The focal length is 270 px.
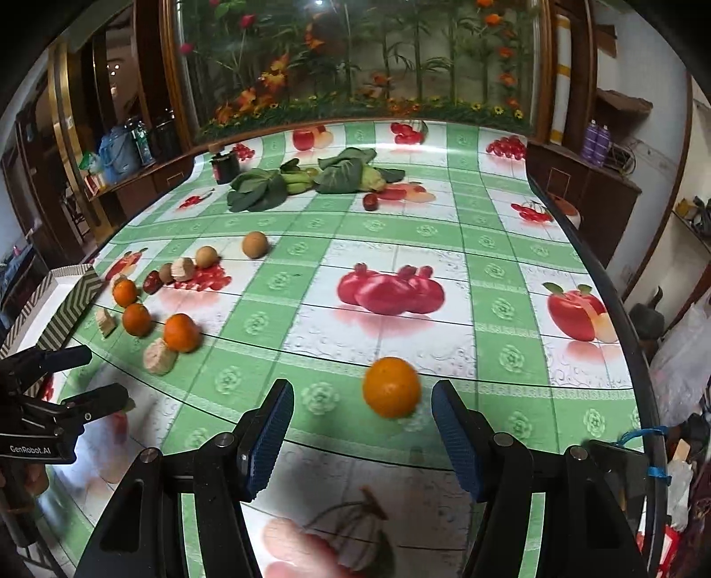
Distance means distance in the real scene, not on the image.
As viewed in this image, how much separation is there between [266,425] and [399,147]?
517 mm

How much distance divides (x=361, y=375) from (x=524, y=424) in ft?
0.366

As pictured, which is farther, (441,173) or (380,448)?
(441,173)

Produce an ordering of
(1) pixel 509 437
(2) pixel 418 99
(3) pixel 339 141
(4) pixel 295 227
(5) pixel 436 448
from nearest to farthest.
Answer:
1. (1) pixel 509 437
2. (5) pixel 436 448
3. (4) pixel 295 227
4. (3) pixel 339 141
5. (2) pixel 418 99

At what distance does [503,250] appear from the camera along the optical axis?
25.6 cm

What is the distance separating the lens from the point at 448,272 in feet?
0.772

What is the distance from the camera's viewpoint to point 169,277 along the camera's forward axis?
24.4cm

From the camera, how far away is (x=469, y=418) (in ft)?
0.277

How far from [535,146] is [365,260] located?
48.66 inches

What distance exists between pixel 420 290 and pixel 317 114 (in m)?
1.235

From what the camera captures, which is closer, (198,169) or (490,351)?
(490,351)

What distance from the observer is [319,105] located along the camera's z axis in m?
0.990

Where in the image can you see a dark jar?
(225, 166)

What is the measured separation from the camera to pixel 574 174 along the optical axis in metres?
0.840

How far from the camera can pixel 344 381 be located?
171mm

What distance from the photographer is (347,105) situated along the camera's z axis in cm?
97.6

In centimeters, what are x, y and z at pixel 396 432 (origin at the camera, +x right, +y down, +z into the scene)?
(2.2, 6.6, 14.5)

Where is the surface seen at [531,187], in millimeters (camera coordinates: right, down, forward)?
(308, -229, 376)
